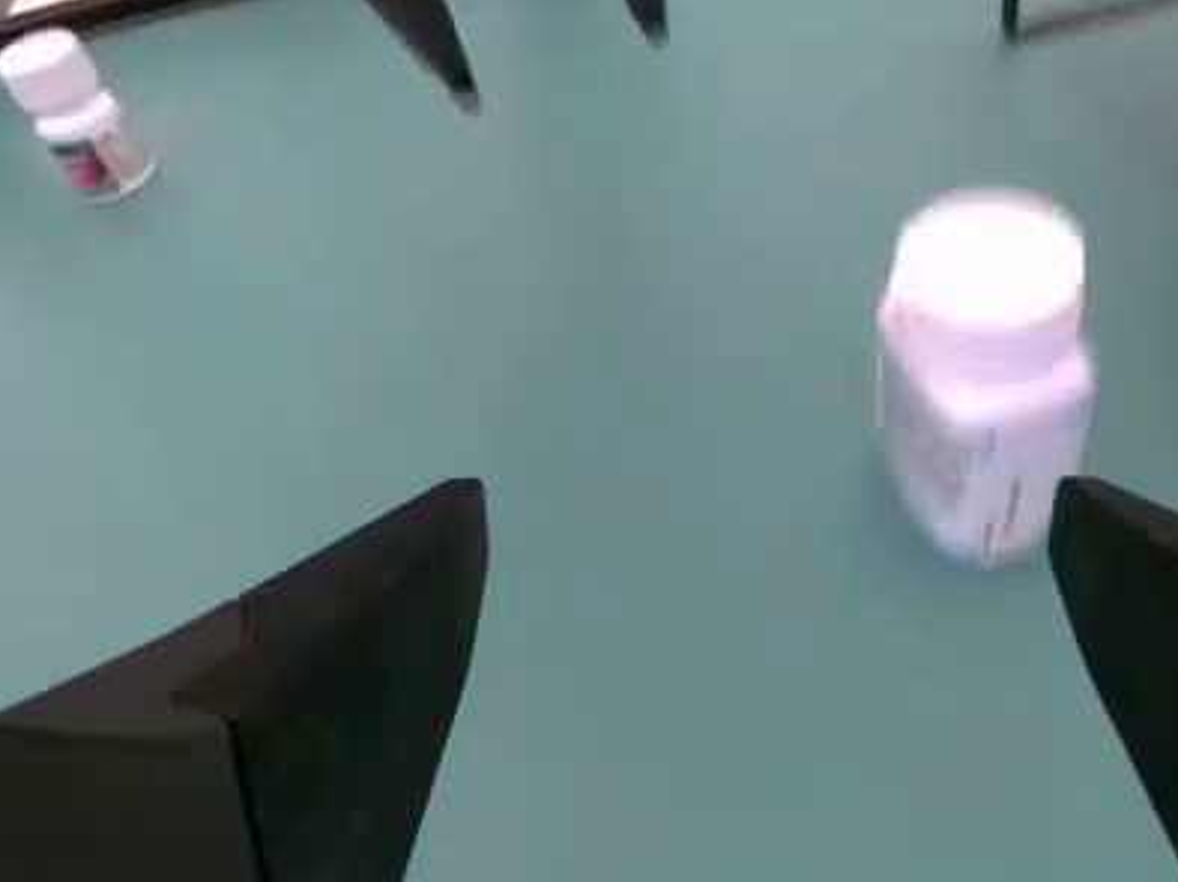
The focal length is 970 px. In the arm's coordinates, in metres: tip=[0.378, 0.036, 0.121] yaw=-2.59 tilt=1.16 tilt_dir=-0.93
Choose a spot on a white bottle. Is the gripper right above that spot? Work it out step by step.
White bottle: pixel (991, 369)
Spot straight below the gripper: (842, 879)
Error right in the picture ≈ 0.043 m
Error up in the picture ≈ 0.073 m
Picture right, in the arm's axes = (cos(yaw), sin(yaw)) = (cos(-2.59), sin(-2.59)) = (-0.852, -0.524)
Picture up, in the arm's axes = (-sin(yaw), cos(yaw)) = (0.524, -0.852)
Move = error right · picture right + error up · picture up = 0.043 · (-0.852, -0.524) + 0.073 · (0.524, -0.852) = (0.002, -0.085) m
New position = tip + move = (0.378, 0.036) + (0.002, -0.085) = (0.380, -0.049) m
Length of the move = √(0.002² + (-0.085)²) = 0.085 m
Lined up (within 0.02 m)? 0.085 ≥ 0.02, so no
